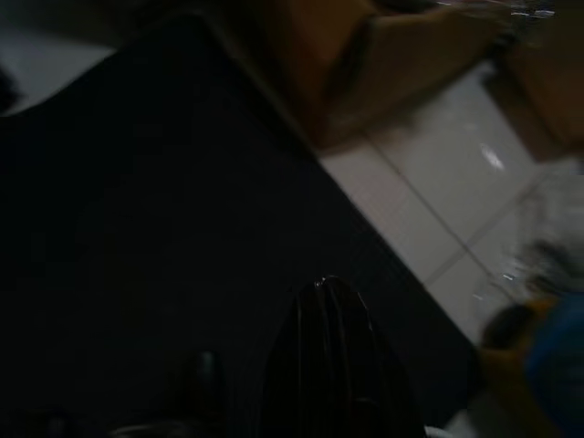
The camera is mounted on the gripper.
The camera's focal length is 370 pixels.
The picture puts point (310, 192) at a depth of 28 inches.
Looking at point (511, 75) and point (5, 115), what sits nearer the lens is point (5, 115).
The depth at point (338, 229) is 27 inches.
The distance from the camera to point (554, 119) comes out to 30 inches.
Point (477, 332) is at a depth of 27 inches.
